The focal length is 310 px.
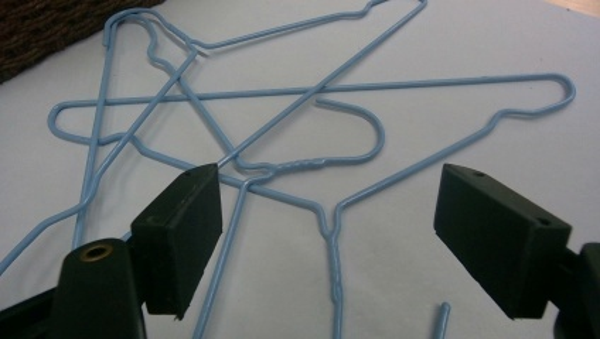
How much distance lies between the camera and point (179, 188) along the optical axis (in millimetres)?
81

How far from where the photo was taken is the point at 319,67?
0.835ft

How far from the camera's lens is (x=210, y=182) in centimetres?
8.8

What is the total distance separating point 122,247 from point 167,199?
15 mm

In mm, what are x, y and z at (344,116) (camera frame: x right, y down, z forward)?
(33, -39, 227)

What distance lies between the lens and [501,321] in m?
0.154

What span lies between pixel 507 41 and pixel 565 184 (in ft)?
0.468

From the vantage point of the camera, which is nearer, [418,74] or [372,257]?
[372,257]

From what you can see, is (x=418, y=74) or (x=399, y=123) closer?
(x=399, y=123)

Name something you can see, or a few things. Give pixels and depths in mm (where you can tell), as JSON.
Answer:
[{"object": "basket", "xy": [50, 27], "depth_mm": 250}, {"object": "hangers", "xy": [333, 212]}]

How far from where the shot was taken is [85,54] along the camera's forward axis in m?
0.267

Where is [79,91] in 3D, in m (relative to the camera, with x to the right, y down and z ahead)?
(-0.176, -0.063, 0.245)

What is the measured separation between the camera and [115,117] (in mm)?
230

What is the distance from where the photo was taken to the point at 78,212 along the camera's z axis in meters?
0.189

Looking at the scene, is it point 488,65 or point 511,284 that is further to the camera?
point 488,65

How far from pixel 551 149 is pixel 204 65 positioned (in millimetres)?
267

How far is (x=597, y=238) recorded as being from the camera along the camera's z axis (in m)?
0.176

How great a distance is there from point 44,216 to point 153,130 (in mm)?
85
